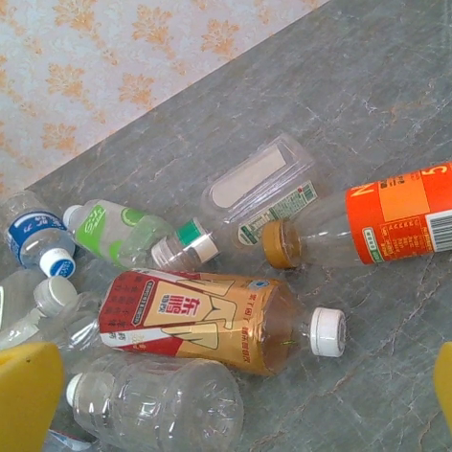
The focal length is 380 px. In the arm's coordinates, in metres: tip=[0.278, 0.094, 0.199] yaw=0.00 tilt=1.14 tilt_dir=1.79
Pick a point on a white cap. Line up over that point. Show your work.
White cap: at (328, 332)
Going straight down, the gripper lands at: (379, 438)
Error right in the picture ≈ -0.012 m
Error up in the picture ≈ 0.054 m
Picture right, in the arm's axes = (cos(yaw), sin(yaw)) = (cos(0.00), sin(0.00)) = (1.000, 0.000)
Picture up, in the arm's axes = (-sin(yaw), cos(yaw)) = (0.000, 1.000)
Move = error right · picture right + error up · picture up = -0.012 · (1.000, 0.000) + 0.054 · (0.000, 1.000) = (-0.012, 0.054) m
Goal = tip + move = (0.278, 0.094) + (-0.012, 0.054) = (0.266, 0.148) m
Distance to move = √((-0.012)² + 0.054²) = 0.055 m
Lined up already (within 0.02 m)? 0.055 ≥ 0.02, so no
